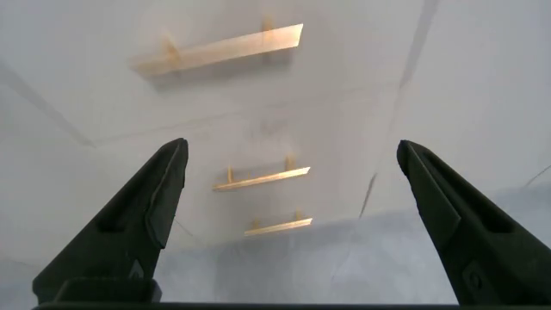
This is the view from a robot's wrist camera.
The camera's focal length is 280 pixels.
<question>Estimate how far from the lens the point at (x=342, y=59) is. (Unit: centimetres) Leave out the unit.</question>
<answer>31.5</answer>
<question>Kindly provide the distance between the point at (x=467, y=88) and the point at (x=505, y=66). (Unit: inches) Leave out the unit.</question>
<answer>2.0</answer>
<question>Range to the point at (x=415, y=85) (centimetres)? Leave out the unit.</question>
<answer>37.2</answer>
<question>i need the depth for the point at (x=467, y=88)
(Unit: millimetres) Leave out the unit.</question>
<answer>395</answer>
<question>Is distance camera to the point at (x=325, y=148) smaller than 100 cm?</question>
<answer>Yes</answer>
